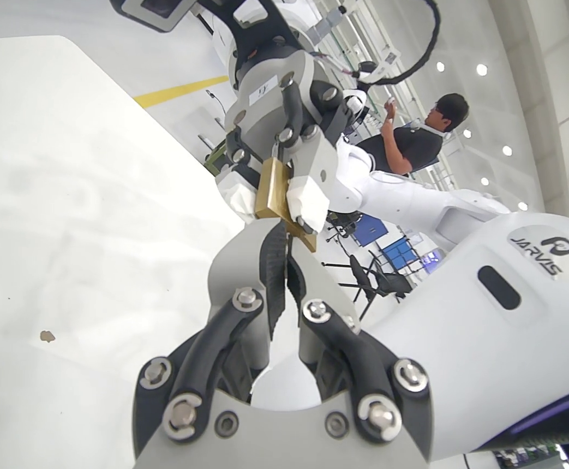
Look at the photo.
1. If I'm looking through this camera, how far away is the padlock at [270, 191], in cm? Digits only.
12.6
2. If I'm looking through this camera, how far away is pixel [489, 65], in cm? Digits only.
375.0
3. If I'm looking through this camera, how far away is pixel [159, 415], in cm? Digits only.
6.3
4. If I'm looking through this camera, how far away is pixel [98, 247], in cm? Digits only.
35.9
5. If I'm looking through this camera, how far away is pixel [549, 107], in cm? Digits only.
332.1
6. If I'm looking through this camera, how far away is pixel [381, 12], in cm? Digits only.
446.5
